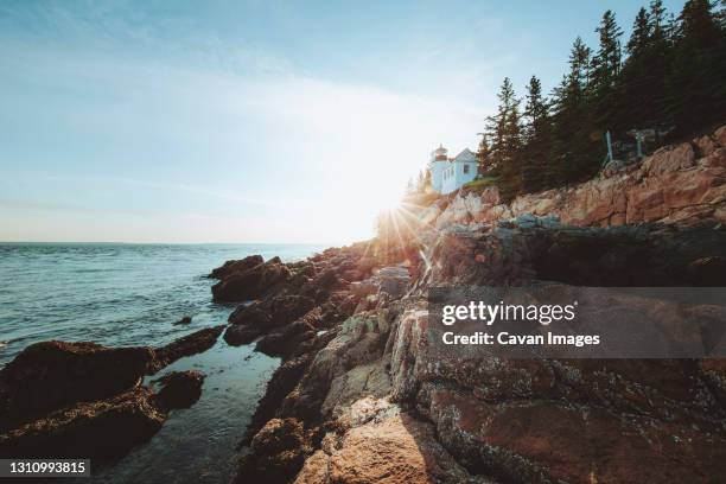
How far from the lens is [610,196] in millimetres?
21375

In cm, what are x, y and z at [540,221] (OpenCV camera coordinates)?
(595, -70, 1006)

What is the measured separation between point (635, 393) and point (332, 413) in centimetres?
542

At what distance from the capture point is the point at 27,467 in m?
7.29

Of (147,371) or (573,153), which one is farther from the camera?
(573,153)

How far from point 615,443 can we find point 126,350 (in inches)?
549

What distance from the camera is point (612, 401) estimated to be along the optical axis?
434 cm

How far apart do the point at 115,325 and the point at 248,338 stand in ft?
33.5

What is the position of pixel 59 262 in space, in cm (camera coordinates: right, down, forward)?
(-6158, 422, 6091)

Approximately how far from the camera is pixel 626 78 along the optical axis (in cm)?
2559

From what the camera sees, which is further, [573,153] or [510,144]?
[510,144]

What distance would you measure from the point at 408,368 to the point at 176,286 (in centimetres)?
3644

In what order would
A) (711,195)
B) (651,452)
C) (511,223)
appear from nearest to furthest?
(651,452) < (511,223) < (711,195)

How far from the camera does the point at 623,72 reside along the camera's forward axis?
26344mm

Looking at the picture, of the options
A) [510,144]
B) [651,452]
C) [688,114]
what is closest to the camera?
[651,452]

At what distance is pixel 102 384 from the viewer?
9.88m

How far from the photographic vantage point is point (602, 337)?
491cm

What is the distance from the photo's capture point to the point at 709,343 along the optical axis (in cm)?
422

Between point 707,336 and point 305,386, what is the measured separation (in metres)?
8.40

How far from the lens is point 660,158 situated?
18.8 metres

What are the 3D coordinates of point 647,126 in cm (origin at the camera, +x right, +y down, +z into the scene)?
(2138, -871, 2256)

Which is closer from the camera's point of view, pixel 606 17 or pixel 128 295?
pixel 128 295

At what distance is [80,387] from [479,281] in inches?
496
